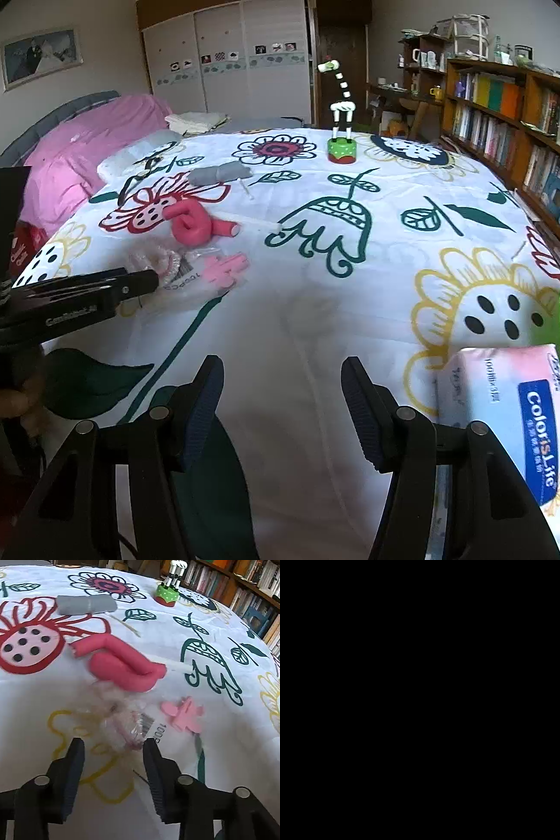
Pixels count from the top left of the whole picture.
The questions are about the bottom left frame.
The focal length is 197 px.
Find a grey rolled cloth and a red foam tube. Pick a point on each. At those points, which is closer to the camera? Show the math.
Grey rolled cloth: at (87, 604), depth ≈ 23.6 cm
Red foam tube: at (123, 665), depth ≈ 17.1 cm
Depths: 17.1 < 23.6
Closer to the camera: red foam tube
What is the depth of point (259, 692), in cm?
23.9
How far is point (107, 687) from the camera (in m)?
0.171
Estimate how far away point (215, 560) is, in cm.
104.1
